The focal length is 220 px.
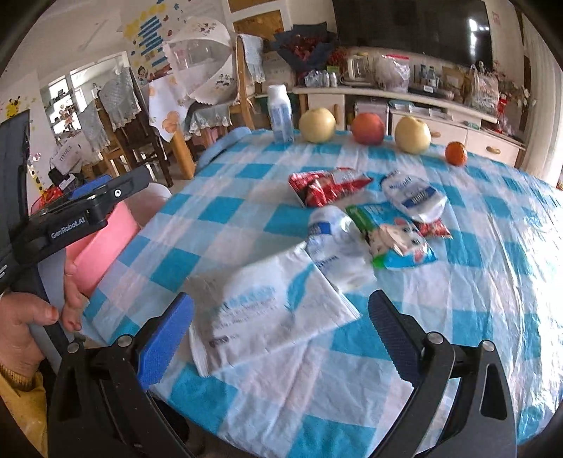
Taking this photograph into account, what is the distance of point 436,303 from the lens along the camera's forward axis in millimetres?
161

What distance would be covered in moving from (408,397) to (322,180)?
267 millimetres

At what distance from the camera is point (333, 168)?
1.168 ft

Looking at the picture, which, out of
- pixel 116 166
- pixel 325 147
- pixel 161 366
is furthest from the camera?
pixel 116 166

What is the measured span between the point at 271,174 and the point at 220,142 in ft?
0.786

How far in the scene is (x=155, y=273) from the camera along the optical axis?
0.240 metres

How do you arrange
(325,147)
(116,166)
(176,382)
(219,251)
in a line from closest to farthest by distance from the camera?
(176,382) → (219,251) → (325,147) → (116,166)

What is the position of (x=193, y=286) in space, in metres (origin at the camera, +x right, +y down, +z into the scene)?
(-0.086, 0.050, 0.190)

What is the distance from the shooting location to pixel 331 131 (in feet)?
1.365

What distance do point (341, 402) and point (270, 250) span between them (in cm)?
17.2

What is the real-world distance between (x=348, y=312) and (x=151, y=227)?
0.318 meters

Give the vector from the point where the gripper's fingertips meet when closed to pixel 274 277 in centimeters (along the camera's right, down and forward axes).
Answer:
(-0.8, 0.1, 5.2)

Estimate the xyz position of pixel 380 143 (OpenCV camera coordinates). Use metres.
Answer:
(0.210, -0.194, 0.405)

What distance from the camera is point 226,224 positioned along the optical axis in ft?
0.942

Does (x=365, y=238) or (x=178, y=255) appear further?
(x=178, y=255)

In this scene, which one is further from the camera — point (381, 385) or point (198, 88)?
point (198, 88)

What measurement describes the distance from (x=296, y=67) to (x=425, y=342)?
1615mm

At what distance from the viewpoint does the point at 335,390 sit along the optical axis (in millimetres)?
129

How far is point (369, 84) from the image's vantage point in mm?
1063

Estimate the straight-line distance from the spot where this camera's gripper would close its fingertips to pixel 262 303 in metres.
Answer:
0.050

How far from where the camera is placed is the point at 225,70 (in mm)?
1028

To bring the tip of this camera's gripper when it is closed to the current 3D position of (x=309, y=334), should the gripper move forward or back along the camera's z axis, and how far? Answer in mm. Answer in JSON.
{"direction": "forward", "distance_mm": 32}

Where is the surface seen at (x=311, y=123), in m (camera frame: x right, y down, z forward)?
(0.059, -0.229, 0.410)

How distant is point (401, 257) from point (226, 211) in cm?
23.7

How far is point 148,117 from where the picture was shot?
102.6 cm

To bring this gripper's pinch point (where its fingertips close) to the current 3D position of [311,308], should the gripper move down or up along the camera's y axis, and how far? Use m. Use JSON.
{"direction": "down", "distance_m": 0.025}

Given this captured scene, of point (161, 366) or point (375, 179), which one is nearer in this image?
point (161, 366)
